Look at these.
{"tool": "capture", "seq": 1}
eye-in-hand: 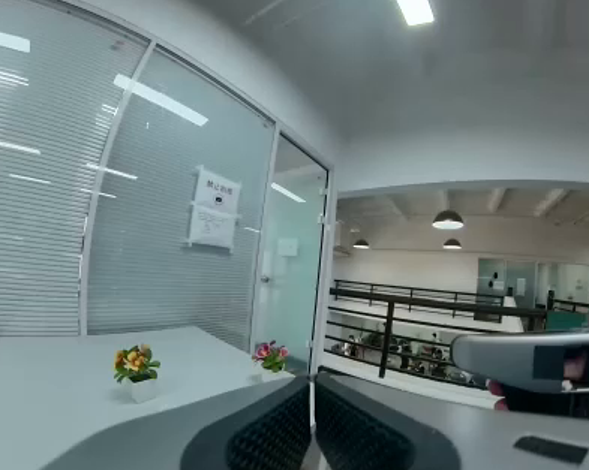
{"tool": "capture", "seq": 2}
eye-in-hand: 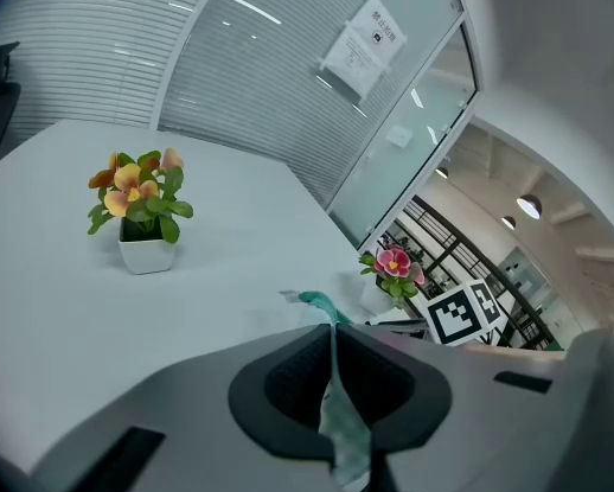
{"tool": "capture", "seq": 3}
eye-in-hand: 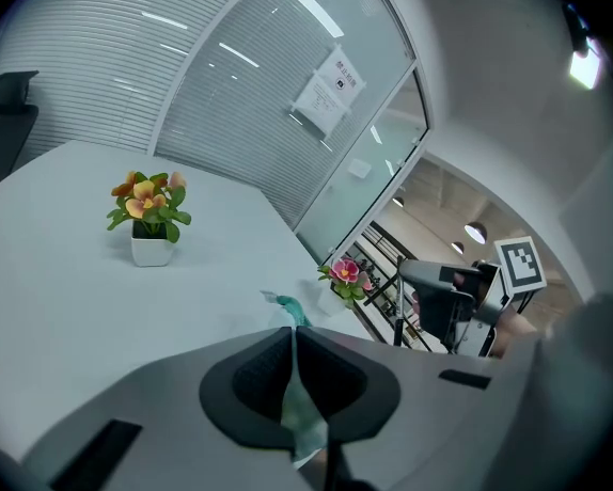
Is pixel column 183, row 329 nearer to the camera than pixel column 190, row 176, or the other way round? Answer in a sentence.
Pixel column 183, row 329 is closest.
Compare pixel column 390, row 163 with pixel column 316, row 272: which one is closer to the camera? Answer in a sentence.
The nearer one is pixel column 316, row 272.
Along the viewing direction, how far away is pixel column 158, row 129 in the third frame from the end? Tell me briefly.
114cm from the camera.
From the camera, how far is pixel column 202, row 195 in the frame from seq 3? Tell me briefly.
Somewhere near 48cm.
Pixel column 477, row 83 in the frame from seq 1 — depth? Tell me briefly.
Somewhere near 190cm.
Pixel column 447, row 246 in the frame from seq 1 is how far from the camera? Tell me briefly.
465cm.
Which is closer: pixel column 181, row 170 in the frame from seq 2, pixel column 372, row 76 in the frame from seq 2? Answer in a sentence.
Pretty sure it's pixel column 181, row 170 in the frame from seq 2.
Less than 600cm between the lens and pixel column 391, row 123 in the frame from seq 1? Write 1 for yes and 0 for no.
1
